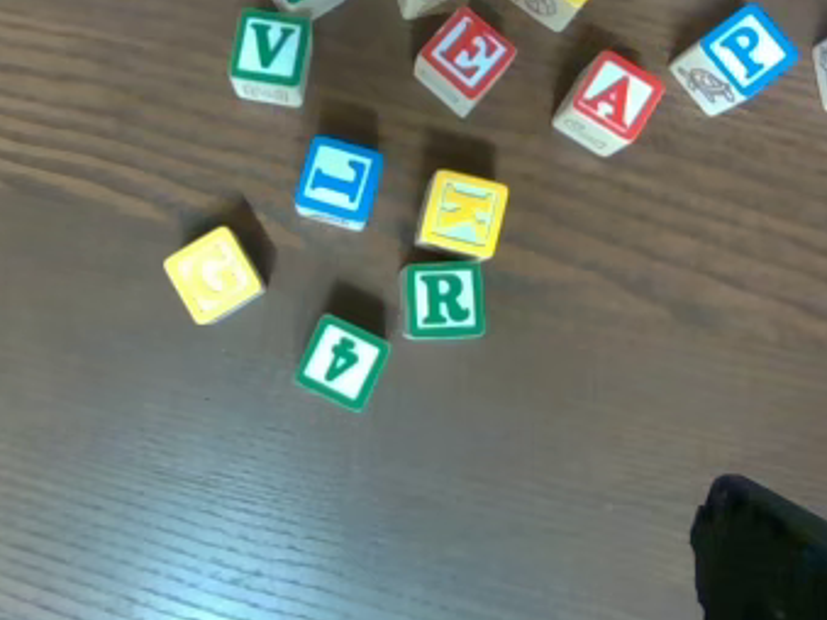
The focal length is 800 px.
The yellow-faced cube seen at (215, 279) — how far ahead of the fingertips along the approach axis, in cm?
20.9 cm
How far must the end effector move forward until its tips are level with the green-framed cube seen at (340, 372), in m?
0.189 m
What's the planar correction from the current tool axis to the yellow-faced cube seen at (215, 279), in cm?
left: 3.6 cm; down: 8.2 cm
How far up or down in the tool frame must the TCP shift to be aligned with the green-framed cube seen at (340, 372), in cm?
down: 11.2 cm
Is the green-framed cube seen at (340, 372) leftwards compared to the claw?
no
